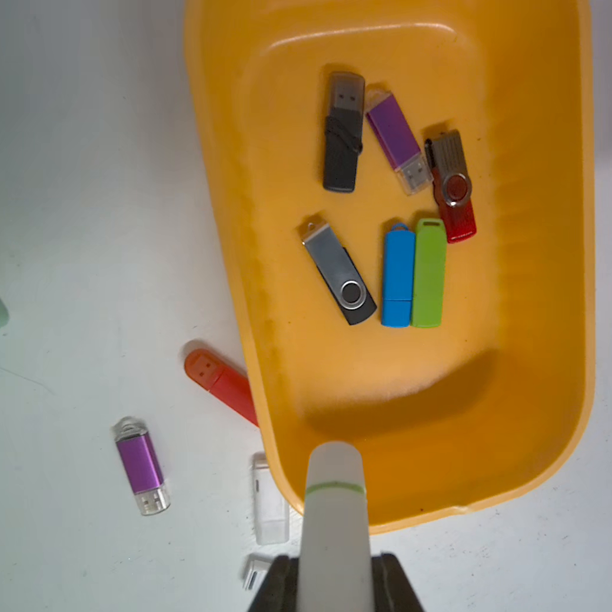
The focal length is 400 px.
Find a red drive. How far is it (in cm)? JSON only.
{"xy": [220, 384], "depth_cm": 22.2}
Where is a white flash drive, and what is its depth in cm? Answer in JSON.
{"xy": [335, 514], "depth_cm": 9.3}
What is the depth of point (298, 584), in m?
0.08
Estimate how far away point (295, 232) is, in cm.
21.8
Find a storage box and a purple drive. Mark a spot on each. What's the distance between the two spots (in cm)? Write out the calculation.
Storage box: pixel (556, 342), depth ≈ 21.2 cm
Purple drive: pixel (140, 464), depth ≈ 22.5 cm
Difference across the image ≈ 23.8 cm
Depth difference = 22.5 - 21.2 = 1.3 cm
Total distance = √(difference across the image² + depth difference²) = √(23.8² + 1.3²) = 23.8 cm
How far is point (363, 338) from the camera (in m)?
0.24
